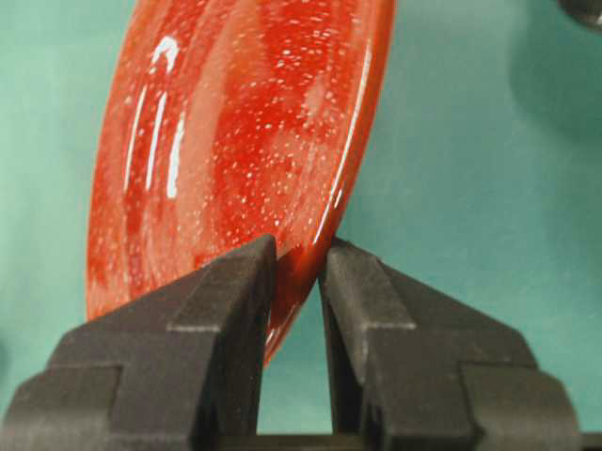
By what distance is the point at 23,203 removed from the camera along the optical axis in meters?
0.357

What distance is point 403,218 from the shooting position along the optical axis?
30.5 centimetres

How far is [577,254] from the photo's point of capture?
0.285 metres

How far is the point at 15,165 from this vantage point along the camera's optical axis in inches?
14.31

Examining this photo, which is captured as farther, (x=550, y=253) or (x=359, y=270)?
(x=550, y=253)

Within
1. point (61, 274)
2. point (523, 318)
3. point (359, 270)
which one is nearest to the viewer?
point (359, 270)

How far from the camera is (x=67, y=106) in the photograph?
1.187ft

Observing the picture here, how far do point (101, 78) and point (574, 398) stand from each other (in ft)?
1.000

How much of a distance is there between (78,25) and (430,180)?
0.233 metres

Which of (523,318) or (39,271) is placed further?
(39,271)

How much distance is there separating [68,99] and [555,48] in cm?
27.1

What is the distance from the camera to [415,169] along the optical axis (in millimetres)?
308

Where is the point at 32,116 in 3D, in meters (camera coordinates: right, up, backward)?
(-0.160, 0.071, -0.367)

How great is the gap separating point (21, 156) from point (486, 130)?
266 millimetres

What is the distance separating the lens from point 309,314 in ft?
1.010

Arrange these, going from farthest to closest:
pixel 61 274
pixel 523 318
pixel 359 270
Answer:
pixel 61 274 > pixel 523 318 > pixel 359 270

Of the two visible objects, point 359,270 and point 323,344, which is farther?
point 323,344

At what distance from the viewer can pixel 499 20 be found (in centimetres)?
31.2

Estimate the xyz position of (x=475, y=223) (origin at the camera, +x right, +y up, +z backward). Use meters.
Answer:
(0.087, 0.005, -0.298)

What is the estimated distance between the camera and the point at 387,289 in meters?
0.104

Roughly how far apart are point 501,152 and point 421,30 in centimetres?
7.8

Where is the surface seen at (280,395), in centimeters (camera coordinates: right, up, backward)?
(-0.8, -8.0, -30.3)
